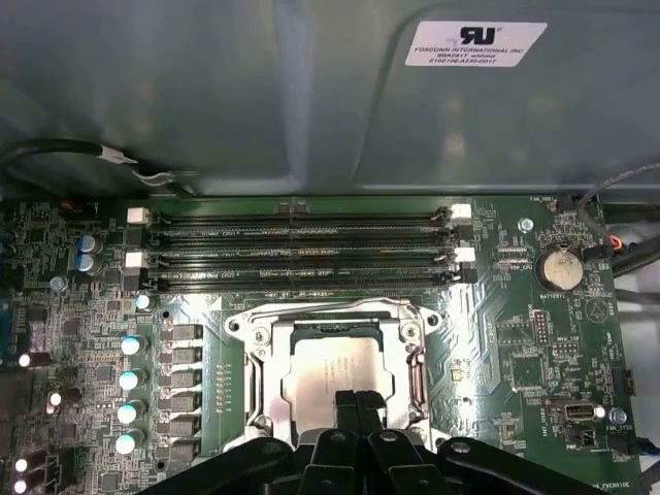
depth of the dark metal cpu cover @ x=259, y=376
Answer in a sentence. Answer: The dark metal cpu cover @ x=259, y=376 appears at a camera distance of 7.2 inches.
does the silvery cpu @ x=335, y=363 sit closer to the lens than the surface at x=506, y=137 does
Return a boolean. Answer: False
Kindly provide the distance between the surface at x=259, y=142 and the silvery cpu @ x=335, y=363. Answer in a sentence. Answer: The silvery cpu @ x=335, y=363 lies at a distance from the surface at x=259, y=142 of about 3.9 inches.
I need to know which is nearer the camera, the surface at x=360, y=19 or the surface at x=534, y=166. Answer in a sentence. Answer: Of the surface at x=360, y=19 and the surface at x=534, y=166, nearest the camera position is the surface at x=360, y=19.
Which one is more distant from the lens: the surface at x=259, y=142 or the coin battery @ x=563, y=270? Answer in a sentence. Answer: Depth comparison of the surface at x=259, y=142 and the coin battery @ x=563, y=270: the farther is the coin battery @ x=563, y=270.
what is distance of the surface at x=311, y=339 to the camera
Answer in a sentence. Answer: In this image, the depth of the surface at x=311, y=339 is roughly 7.3 inches.
